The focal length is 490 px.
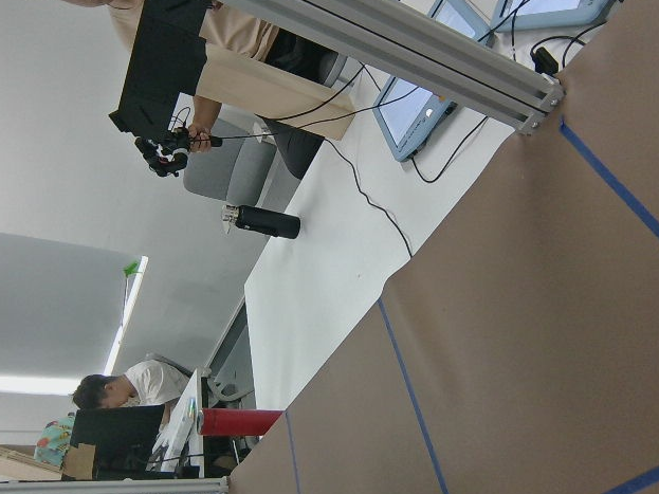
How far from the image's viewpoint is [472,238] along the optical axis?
2.186 ft

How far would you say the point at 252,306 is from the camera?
1.679m

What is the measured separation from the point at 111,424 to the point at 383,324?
152.4 cm

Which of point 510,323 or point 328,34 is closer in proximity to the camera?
point 328,34

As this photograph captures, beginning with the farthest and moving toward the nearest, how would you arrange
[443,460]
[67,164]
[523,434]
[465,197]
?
[67,164] → [465,197] → [443,460] → [523,434]

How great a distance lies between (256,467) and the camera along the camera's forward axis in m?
1.156

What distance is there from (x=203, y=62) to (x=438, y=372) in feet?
2.774

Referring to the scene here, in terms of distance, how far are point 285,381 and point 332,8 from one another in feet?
3.539

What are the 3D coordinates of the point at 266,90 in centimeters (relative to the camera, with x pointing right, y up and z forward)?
(-15.3, 37.7, 117.6)

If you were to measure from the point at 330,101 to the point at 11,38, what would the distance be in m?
1.806

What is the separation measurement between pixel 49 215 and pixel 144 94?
6.921 feet

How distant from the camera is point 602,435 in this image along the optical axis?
1.529 feet

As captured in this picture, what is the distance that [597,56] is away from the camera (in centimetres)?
54.3

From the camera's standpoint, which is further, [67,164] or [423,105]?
[67,164]

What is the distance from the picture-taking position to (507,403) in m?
0.569

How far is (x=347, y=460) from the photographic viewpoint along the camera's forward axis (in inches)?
32.75

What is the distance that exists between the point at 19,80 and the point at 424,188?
2.237m

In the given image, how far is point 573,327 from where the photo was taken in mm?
512

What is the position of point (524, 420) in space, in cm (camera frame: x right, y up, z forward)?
(21.7, -19.3, 54.5)

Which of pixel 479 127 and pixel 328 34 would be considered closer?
pixel 328 34

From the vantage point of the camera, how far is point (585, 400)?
48.7cm

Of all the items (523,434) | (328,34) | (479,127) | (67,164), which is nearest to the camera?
(328,34)

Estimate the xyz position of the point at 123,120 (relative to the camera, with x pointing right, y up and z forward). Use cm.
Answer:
(-49.0, 30.2, 116.2)
